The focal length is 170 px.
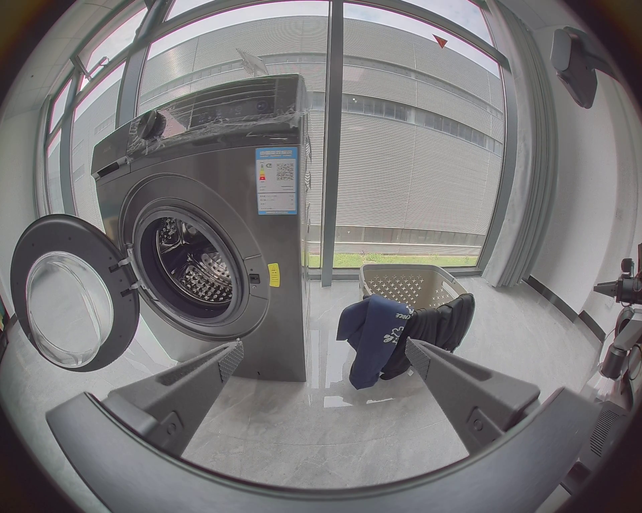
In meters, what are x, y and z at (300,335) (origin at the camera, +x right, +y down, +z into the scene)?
(-0.053, 0.204, 0.422)

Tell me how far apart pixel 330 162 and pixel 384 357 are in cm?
86.5

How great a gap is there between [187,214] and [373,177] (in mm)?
1018

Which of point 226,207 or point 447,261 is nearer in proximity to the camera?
point 226,207

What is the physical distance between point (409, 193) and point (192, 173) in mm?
1186

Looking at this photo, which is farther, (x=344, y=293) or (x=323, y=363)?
(x=344, y=293)

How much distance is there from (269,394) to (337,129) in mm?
1179

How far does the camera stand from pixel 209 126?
0.682ft

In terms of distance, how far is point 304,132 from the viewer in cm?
24.5

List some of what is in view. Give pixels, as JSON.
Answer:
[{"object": "drum", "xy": [190, 260]}, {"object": "door", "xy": [69, 294]}]

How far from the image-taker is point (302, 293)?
0.368m

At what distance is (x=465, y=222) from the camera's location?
1.154m

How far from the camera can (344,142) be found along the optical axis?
0.912m

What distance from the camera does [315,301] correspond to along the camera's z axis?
999 millimetres

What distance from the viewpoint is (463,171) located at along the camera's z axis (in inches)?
38.64

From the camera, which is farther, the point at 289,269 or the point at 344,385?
the point at 344,385

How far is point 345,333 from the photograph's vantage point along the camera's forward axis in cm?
52.7

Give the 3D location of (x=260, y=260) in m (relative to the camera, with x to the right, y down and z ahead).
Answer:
(-0.117, 0.009, 0.330)
